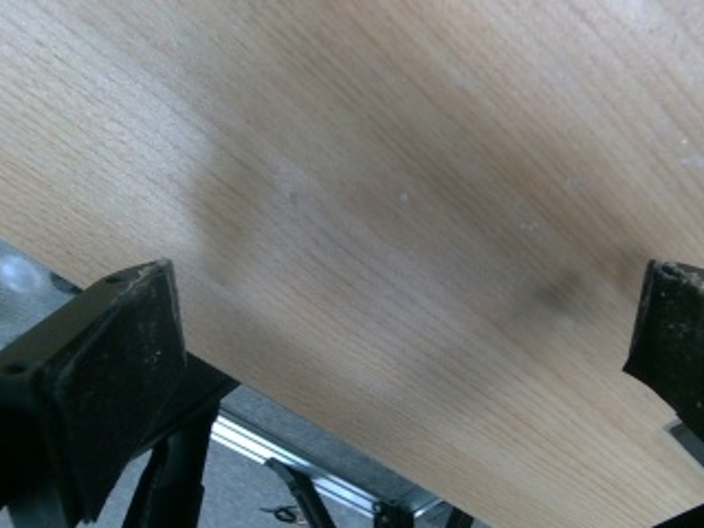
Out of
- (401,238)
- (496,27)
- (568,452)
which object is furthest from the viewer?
(568,452)

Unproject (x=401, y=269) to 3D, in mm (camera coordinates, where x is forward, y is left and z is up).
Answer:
(101, -11, -1)

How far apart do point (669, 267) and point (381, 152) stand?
5.4 centimetres

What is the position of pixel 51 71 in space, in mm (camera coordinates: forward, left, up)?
(85, 52, 33)

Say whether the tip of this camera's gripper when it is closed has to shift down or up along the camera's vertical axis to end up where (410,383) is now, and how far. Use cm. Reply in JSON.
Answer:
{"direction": "down", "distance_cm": 2.1}

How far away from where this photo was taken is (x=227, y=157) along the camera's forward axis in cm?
9.1

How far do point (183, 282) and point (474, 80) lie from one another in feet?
0.24

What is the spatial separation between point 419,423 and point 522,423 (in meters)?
0.03

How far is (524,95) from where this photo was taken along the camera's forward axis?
8.1 centimetres

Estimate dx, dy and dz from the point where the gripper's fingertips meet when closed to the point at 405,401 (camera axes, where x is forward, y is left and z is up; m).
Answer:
(0.009, 0.002, -0.027)

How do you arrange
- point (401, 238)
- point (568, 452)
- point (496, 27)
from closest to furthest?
point (496, 27) → point (401, 238) → point (568, 452)

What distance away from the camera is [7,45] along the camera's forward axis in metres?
0.08

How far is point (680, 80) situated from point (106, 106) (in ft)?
0.33

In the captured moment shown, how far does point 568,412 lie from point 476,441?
25mm

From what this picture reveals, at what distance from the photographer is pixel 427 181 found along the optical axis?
3.56 inches

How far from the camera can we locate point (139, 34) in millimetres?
81

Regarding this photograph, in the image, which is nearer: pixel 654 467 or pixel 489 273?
pixel 489 273

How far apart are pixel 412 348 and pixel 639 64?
0.07 m

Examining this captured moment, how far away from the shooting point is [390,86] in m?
0.08

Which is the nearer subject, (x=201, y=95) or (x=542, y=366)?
(x=201, y=95)

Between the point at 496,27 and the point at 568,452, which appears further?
the point at 568,452

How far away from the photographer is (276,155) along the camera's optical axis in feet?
0.29

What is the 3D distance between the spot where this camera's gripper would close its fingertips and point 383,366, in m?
0.02

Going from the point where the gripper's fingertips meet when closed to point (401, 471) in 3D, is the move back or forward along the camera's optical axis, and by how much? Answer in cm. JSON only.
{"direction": "forward", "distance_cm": 2.4}

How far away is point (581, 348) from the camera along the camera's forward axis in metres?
0.11

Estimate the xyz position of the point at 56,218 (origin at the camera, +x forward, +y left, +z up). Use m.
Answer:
(0.101, 0.061, 0.009)

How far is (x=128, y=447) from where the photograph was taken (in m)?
0.07
